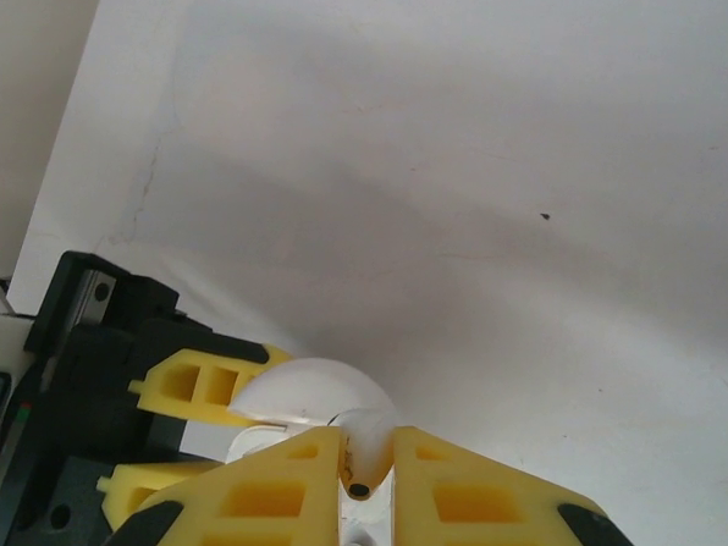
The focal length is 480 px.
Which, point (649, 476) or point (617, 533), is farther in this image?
point (649, 476)

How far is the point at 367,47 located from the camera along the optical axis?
25.7 cm

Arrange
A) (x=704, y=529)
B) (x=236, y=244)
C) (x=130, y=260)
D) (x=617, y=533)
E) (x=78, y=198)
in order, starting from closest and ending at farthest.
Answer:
(x=617, y=533), (x=704, y=529), (x=236, y=244), (x=130, y=260), (x=78, y=198)

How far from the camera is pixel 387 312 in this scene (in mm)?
228

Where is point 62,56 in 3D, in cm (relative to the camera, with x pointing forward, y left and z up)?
(51.6, 32.8, 23.6)

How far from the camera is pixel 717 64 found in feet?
0.54

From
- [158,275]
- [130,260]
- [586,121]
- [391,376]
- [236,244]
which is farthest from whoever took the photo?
[130,260]

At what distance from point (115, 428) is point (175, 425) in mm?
27

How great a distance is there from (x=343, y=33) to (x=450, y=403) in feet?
0.68

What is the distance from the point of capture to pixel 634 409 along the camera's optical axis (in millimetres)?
165

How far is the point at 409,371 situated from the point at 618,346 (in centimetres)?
8.7

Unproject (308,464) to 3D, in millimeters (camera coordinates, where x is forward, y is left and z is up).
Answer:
(74, 9, -30)

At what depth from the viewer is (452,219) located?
0.21 m

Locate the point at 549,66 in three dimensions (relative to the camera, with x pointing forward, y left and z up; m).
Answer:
(0.198, -0.077, 0.085)

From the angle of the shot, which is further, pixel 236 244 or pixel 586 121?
pixel 236 244

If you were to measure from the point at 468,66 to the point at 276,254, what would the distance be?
0.14 m

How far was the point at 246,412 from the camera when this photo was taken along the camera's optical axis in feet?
0.40

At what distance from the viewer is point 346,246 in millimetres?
248

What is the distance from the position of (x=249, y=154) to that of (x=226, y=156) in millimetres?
23

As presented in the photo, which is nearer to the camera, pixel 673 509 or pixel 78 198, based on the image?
pixel 673 509

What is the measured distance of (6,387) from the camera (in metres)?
0.14

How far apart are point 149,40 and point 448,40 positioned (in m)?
0.29

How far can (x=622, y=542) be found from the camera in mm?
55
